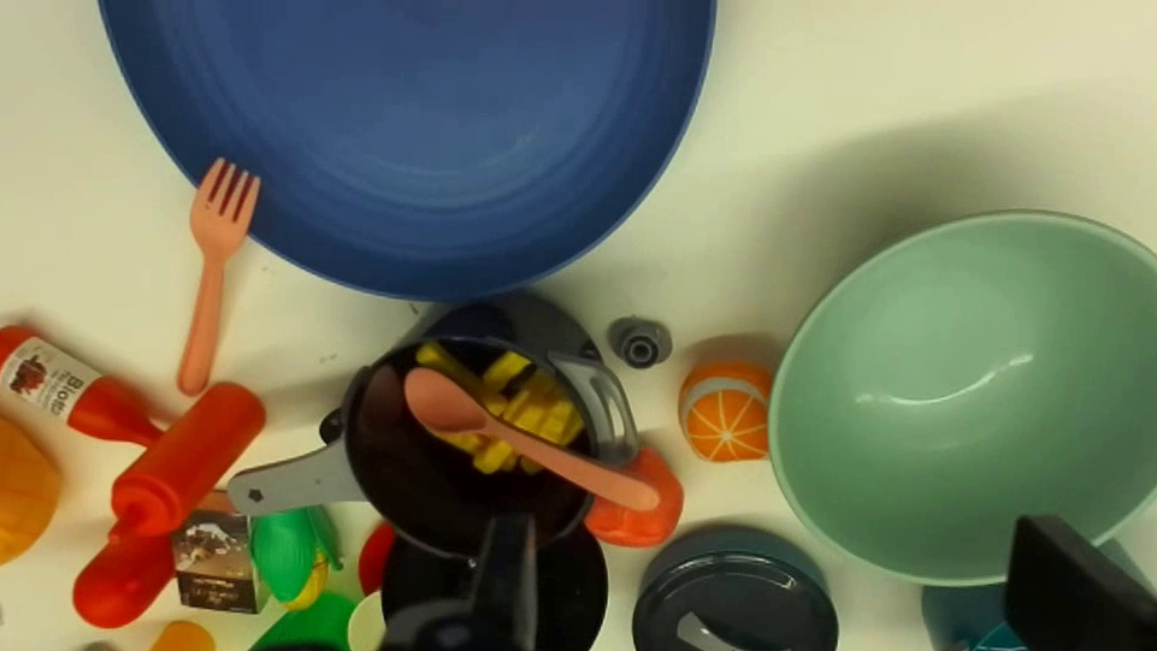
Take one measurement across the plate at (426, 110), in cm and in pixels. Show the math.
Physical span ≈ 22.1 cm
Edge pixels: (166, 151), (676, 151)
Span in pixels = 676 − 166 = 510 px
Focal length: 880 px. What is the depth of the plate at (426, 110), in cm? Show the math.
Depth = focal length × physical span / span in pixels = 880 × 22.1 / 510 = 38.1 cm
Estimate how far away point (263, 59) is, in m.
0.390
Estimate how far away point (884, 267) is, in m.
0.392
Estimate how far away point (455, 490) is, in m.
0.454
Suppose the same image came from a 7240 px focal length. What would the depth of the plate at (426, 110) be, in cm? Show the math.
Depth = focal length × physical span / span in pixels = 7240 × 22.1 / 510 = 313.7 cm
